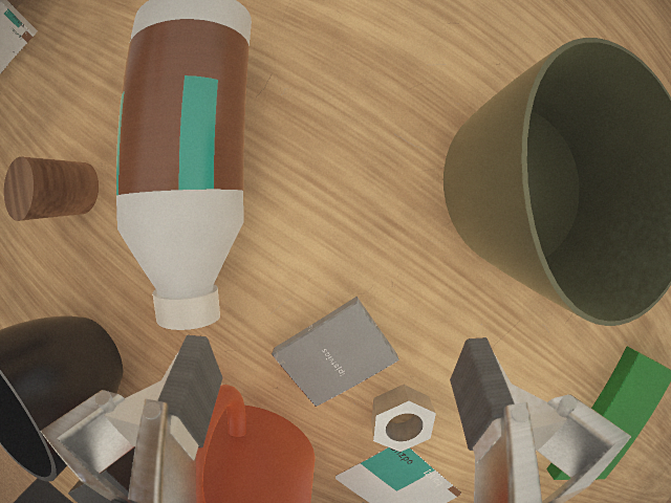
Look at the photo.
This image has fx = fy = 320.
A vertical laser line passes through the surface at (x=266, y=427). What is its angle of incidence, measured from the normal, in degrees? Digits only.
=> 90
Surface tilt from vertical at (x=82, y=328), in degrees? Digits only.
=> 16
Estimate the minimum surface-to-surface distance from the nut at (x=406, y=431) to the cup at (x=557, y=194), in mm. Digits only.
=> 79
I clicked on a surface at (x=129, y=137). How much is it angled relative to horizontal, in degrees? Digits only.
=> 18
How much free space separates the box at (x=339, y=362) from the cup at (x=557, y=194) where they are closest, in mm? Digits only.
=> 58
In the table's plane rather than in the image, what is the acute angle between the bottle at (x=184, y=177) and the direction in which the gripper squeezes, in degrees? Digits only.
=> 90
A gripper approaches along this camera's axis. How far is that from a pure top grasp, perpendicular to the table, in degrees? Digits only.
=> 9
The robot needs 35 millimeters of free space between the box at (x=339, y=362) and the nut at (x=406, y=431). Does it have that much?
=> no
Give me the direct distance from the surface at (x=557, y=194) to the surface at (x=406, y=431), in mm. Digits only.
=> 157
